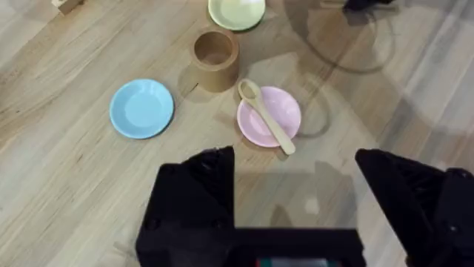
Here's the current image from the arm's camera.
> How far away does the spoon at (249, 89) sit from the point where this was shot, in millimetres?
Looks like 339 mm.
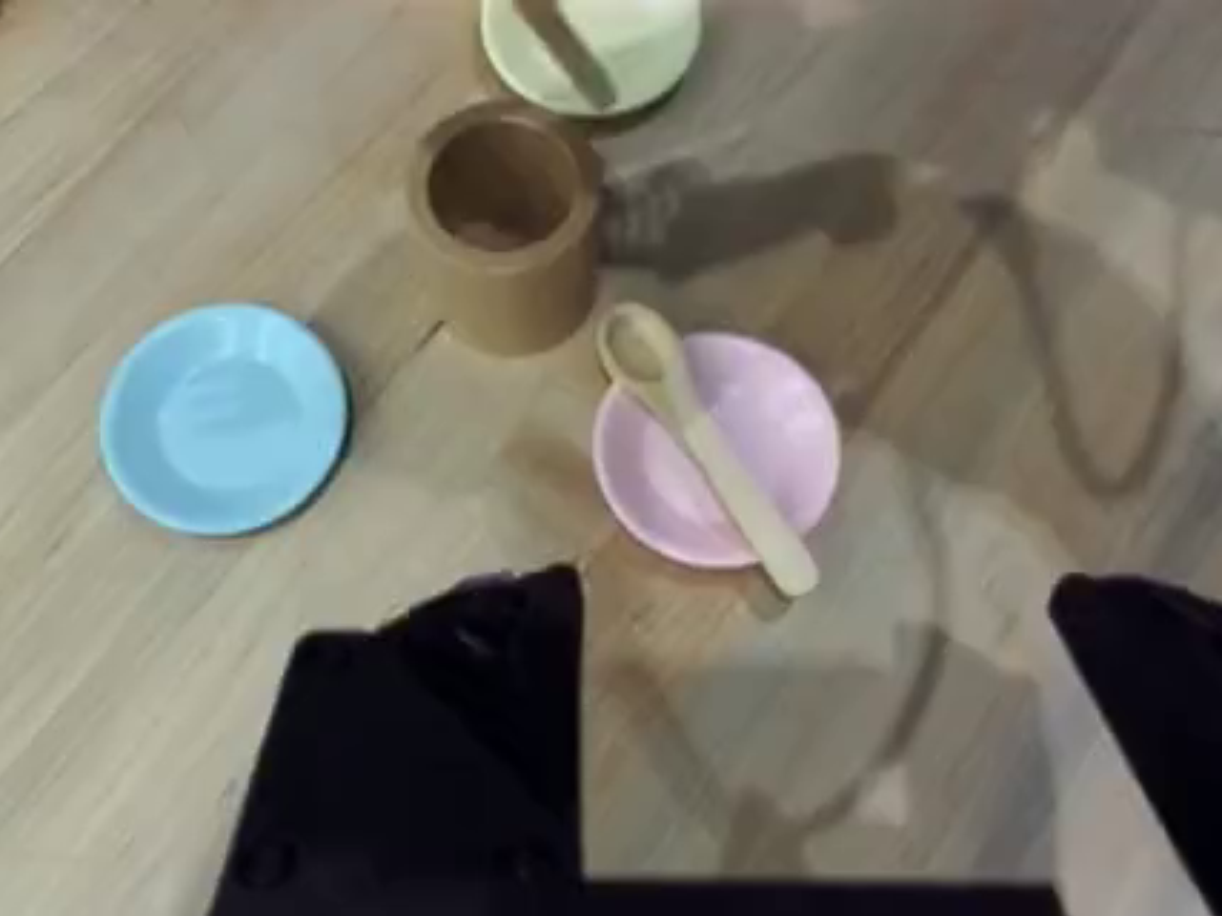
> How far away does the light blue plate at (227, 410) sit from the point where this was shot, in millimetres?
Looks like 344 mm.
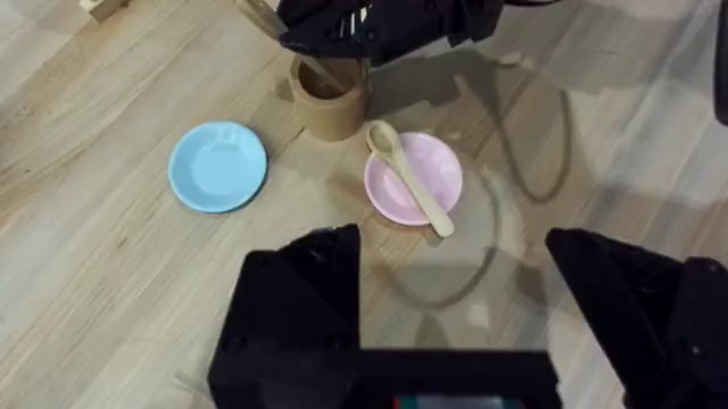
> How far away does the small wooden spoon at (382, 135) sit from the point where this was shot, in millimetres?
Looks like 339 mm.
